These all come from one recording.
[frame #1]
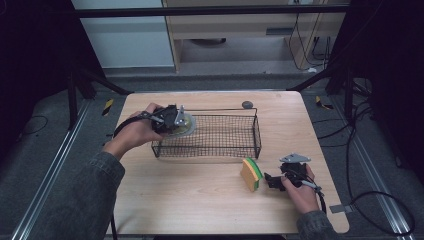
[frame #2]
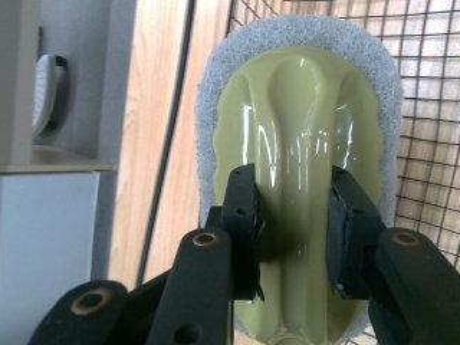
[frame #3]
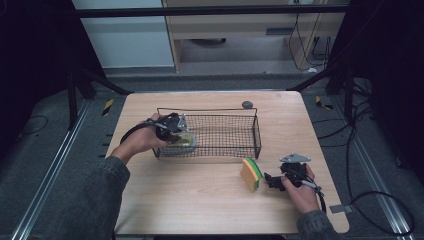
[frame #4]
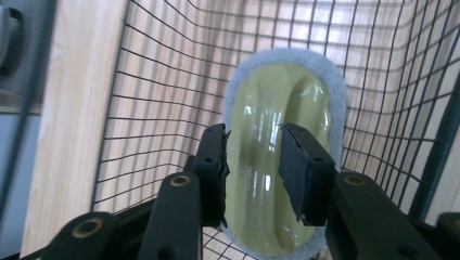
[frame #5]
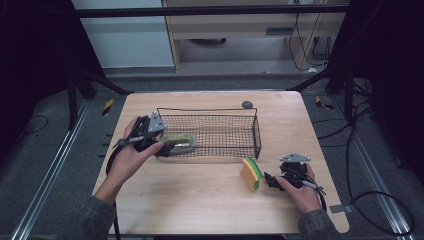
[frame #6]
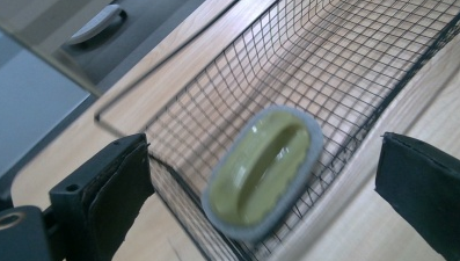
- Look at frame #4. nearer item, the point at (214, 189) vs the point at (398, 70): point at (214, 189)
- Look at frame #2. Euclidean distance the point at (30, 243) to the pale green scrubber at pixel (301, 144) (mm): 1386
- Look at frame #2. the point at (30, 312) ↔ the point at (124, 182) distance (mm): 1204
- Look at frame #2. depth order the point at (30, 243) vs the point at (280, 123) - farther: point at (30, 243)
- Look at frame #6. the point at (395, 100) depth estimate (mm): 243
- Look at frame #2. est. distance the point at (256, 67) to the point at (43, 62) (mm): 1915
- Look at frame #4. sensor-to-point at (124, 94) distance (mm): 232
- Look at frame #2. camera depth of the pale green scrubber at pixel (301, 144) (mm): 86
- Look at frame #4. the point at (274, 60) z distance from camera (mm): 141
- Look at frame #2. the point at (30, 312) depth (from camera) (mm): 1256
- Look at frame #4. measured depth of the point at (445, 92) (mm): 136
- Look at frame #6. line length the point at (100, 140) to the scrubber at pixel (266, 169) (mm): 259
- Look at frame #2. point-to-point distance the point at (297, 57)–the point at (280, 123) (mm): 19
